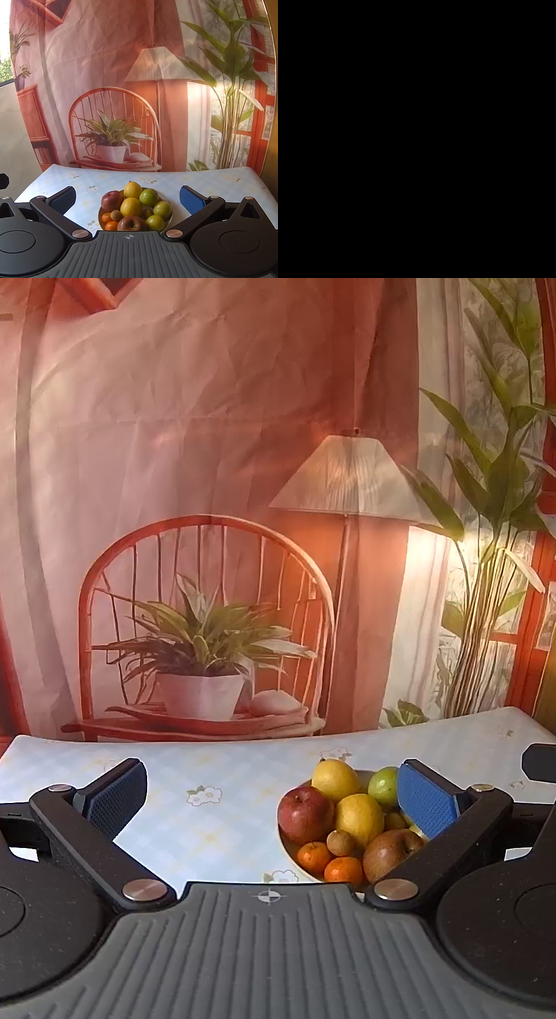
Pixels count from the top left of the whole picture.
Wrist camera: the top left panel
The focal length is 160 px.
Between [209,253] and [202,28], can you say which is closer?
[209,253]

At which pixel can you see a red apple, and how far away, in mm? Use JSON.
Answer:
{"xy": [112, 200], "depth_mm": 383}

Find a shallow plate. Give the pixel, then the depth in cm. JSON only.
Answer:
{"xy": [166, 198], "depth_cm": 41.6}

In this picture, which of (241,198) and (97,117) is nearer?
(241,198)

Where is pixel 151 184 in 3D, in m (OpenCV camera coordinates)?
(0.044, 0.152, 0.519)

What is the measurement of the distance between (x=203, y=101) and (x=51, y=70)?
2.100ft

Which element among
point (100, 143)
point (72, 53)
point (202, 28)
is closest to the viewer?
point (202, 28)

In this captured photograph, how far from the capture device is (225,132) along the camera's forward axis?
0.570m

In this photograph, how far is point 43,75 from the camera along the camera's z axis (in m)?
0.598

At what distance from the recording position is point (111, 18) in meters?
0.461

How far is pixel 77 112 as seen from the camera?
65.1 cm

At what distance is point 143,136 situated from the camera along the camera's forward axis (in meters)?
0.638

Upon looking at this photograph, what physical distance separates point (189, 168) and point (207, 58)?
459mm

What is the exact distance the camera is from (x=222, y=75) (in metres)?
0.490

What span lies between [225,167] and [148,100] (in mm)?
435

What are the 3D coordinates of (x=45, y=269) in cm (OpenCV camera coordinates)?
(-2.9, 4.1, 3.1)

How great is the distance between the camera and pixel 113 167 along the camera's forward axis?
0.723 metres

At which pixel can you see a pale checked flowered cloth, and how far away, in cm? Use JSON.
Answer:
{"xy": [97, 182], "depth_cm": 56.0}

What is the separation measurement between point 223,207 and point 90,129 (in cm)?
65.4

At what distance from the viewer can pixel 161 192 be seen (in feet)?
1.578

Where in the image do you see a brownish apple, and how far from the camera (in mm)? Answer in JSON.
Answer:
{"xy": [132, 223], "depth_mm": 308}
